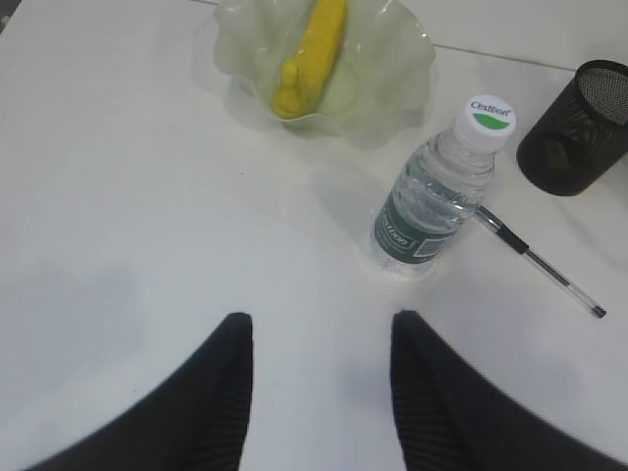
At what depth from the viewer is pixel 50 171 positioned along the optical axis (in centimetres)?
41.9

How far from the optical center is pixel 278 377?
1.178 ft

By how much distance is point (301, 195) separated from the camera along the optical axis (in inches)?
17.41

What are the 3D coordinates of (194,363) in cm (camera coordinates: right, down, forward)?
(-2.3, 2.7, 9.2)

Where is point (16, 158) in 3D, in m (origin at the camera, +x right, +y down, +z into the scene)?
(-0.257, -0.053, 0.420)

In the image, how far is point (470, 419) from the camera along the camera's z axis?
0.073 m

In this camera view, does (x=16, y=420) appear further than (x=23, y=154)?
No

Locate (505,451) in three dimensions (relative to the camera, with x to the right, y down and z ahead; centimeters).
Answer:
(2.5, 3.1, 6.4)

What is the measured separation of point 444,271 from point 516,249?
75 millimetres

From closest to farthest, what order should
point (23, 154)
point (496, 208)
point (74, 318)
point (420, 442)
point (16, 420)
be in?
point (420, 442), point (16, 420), point (74, 318), point (23, 154), point (496, 208)

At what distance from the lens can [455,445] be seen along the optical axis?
7.1cm

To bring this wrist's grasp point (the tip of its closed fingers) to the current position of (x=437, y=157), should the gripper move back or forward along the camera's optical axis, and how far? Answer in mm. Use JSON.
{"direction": "forward", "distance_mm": 188}

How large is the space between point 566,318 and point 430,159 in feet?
0.704

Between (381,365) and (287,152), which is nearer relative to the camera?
(381,365)

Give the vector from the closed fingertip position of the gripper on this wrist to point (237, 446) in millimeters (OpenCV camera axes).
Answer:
(-19, 16, -18)

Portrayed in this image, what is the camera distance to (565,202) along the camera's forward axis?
1.583 feet

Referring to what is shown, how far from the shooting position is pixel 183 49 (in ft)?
1.681

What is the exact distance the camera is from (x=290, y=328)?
1.243 feet

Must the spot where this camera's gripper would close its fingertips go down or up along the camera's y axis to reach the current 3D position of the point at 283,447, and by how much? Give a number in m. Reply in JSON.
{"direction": "down", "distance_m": 0.126}

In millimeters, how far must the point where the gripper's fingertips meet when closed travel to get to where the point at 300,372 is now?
256

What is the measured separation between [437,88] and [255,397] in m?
0.377

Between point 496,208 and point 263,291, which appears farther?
point 496,208

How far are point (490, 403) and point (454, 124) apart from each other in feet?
0.767

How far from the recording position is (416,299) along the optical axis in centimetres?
40.6

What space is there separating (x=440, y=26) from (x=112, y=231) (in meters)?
0.446

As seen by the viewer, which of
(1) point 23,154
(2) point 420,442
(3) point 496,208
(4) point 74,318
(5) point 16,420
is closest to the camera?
(2) point 420,442

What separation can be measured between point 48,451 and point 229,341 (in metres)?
0.295
